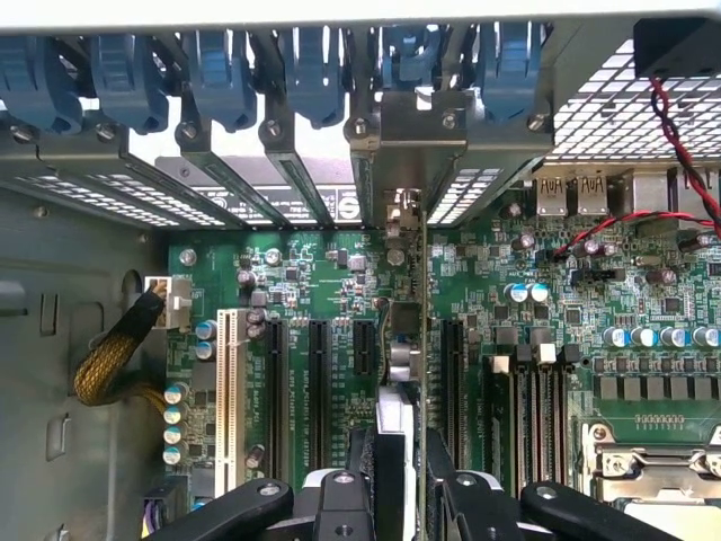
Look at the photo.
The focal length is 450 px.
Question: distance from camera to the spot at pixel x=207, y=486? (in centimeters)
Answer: 20.4

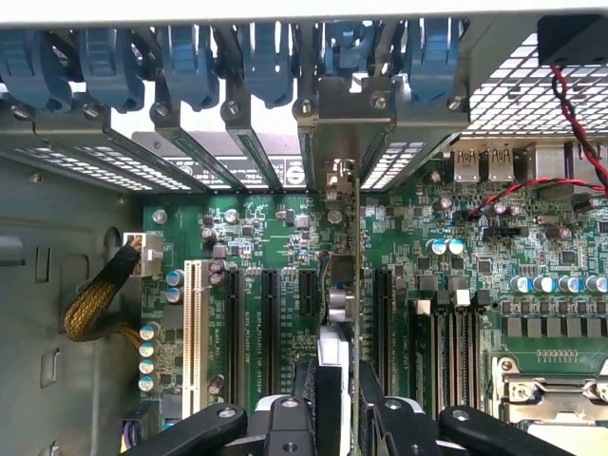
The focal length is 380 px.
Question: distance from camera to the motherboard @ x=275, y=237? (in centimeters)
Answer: 21.2

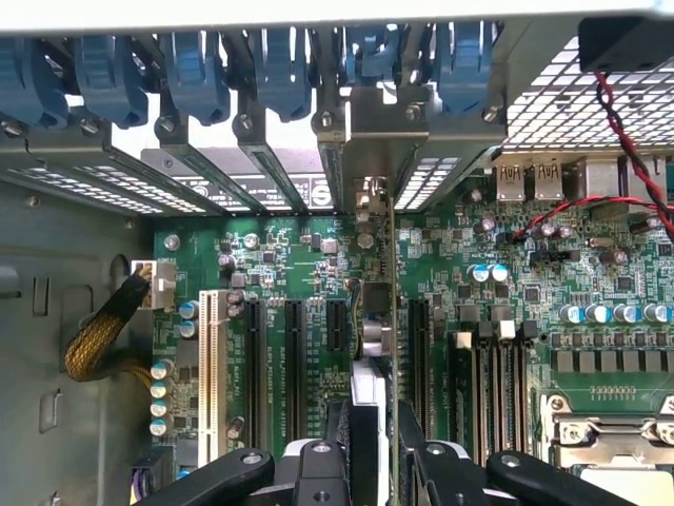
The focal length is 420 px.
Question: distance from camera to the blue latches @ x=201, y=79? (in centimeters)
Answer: 9.1

